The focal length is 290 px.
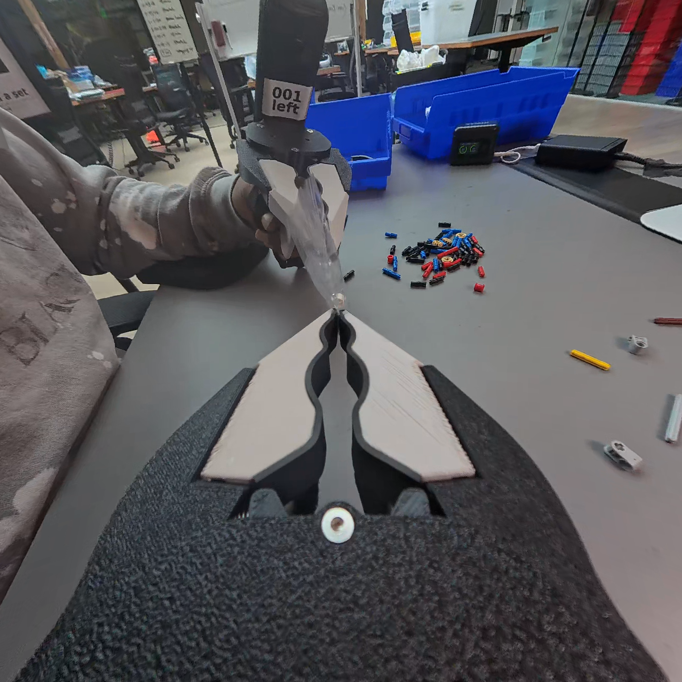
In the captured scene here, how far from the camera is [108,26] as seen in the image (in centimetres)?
405.7

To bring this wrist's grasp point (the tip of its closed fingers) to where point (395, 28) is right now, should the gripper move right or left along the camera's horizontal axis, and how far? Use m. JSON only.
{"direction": "right", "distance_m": 0.494}

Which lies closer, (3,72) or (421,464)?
(421,464)

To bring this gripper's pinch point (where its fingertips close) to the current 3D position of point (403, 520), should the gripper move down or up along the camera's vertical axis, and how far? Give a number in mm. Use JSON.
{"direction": "down", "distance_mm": 47}

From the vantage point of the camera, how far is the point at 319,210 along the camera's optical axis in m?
0.158

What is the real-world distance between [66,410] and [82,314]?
0.328 ft

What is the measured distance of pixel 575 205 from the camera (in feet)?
1.247

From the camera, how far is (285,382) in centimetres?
8.9

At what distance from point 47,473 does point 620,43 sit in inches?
236.69

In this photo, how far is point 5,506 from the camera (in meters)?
0.177

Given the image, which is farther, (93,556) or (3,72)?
(3,72)

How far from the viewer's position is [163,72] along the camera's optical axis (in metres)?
4.179

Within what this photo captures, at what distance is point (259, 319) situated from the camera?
29.9cm

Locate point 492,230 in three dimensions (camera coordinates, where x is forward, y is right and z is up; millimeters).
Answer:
(363, 193, 140)

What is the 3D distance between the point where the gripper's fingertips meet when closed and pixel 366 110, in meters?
0.698

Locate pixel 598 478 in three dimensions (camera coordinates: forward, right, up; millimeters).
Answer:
(159, 144, -77)

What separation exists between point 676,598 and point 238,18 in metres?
2.727

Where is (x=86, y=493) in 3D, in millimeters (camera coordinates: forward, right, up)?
(192, -171, -102)

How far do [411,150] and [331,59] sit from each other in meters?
2.553

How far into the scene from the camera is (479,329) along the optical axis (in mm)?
249

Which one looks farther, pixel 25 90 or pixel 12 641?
pixel 25 90

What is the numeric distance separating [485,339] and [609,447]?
10.4cm

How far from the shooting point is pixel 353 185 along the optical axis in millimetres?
503

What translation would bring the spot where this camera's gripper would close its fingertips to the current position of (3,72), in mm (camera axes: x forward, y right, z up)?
(395, -646, 499)

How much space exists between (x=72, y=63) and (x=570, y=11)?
6899mm

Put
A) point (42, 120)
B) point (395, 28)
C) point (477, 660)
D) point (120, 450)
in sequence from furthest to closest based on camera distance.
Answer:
point (395, 28) → point (42, 120) → point (120, 450) → point (477, 660)

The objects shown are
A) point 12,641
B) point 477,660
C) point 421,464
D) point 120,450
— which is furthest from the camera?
point 120,450
